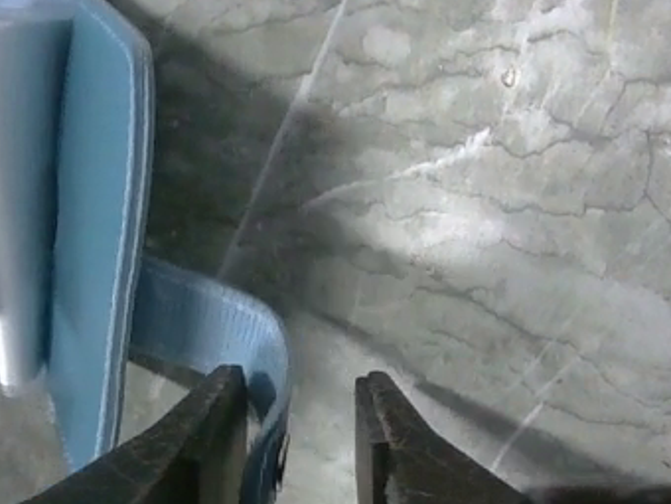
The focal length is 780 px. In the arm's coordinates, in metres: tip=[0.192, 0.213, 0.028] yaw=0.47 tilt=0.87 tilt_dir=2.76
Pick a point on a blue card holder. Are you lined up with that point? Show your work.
Blue card holder: pixel (24, 78)
Where the gripper would land, going straight down: (368, 351)
Offset right in the image ≈ -0.075 m
Offset up in the image ≈ 0.055 m
Image right, in the arm's axes = (cos(yaw), sin(yaw)) = (cos(0.47), sin(0.47)) = (0.892, 0.453)
Image up, in the arm's axes = (-sin(yaw), cos(yaw)) = (-0.453, 0.892)
Move = offset right × image right + offset up × image up = -0.075 × (0.892, 0.453) + 0.055 × (-0.453, 0.892) = (-0.092, 0.015) m
New position = tip + move = (0.192, 0.213) + (-0.092, 0.015) = (0.100, 0.228) m
Length of the move = √((-0.092)² + 0.015²) = 0.093 m
Lined up (within 0.02 m)? 0.093 ≥ 0.02, so no
